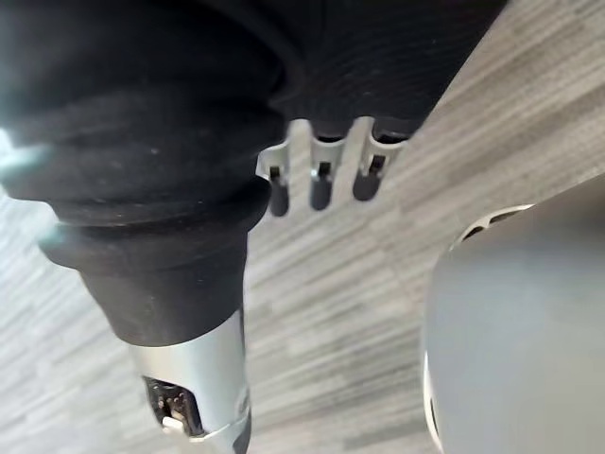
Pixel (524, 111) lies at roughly 48.8 cm from the camera.
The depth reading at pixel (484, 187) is 50.5 cm.
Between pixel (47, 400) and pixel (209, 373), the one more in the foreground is pixel (209, 373).
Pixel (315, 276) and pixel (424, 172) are 30.9 cm apart.
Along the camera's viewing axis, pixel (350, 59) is 7.9 cm out.
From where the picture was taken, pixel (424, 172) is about 55.4 cm away.
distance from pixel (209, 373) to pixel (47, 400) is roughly 154.6 cm
